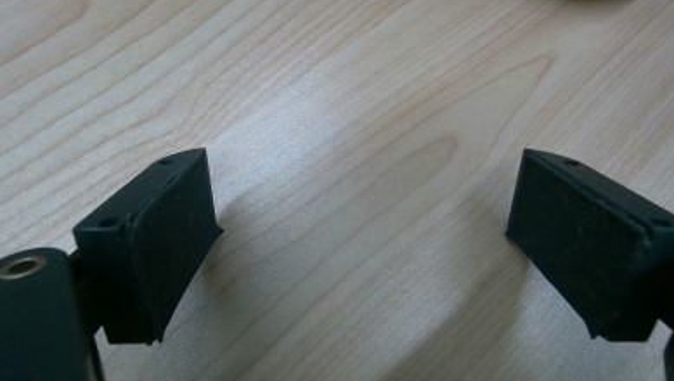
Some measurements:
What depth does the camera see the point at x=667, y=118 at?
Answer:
Approx. 11.9 cm.
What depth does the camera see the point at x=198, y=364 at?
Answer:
Approx. 9.1 cm.
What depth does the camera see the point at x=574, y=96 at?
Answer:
Approx. 12.2 cm.
